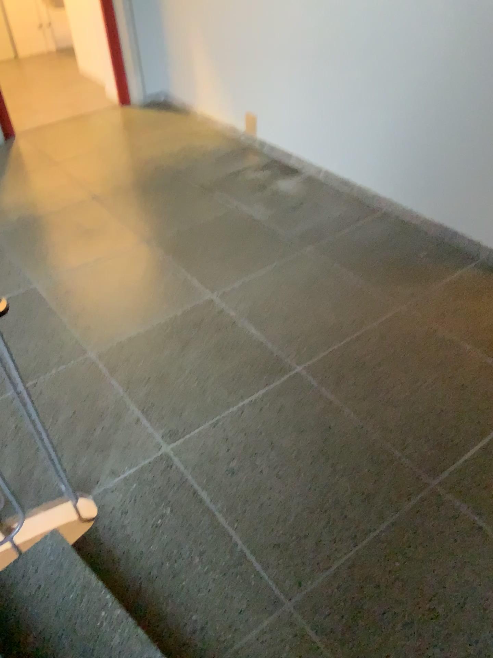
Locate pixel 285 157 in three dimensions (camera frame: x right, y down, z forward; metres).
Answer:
(0.29, -1.19, 3.94)

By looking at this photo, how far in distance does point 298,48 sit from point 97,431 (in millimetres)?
2661

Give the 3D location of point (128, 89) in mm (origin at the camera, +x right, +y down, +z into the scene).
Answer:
(-1046, -2071, 4875)

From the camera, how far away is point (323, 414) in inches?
86.8

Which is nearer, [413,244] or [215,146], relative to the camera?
[413,244]

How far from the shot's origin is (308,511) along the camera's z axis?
74.1 inches

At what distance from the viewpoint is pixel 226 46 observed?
13.2 feet

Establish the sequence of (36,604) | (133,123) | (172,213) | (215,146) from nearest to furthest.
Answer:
(36,604)
(172,213)
(215,146)
(133,123)

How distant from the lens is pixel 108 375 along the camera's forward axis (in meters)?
2.42

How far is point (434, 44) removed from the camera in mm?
2674

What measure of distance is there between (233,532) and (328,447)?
0.49 meters

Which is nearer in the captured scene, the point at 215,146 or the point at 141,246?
the point at 141,246

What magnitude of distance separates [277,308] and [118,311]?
81 cm

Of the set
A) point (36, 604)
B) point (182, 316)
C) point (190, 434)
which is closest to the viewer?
point (36, 604)

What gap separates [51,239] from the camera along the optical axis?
332cm

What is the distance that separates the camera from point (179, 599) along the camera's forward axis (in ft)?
5.52

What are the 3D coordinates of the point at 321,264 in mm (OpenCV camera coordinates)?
(415, -314, 2996)

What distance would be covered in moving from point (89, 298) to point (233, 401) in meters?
1.06

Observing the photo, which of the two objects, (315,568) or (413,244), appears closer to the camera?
(315,568)

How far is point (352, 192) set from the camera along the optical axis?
11.6ft

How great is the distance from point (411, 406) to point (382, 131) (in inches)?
67.8

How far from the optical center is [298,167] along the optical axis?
12.6 feet

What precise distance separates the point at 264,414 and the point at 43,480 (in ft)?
2.93
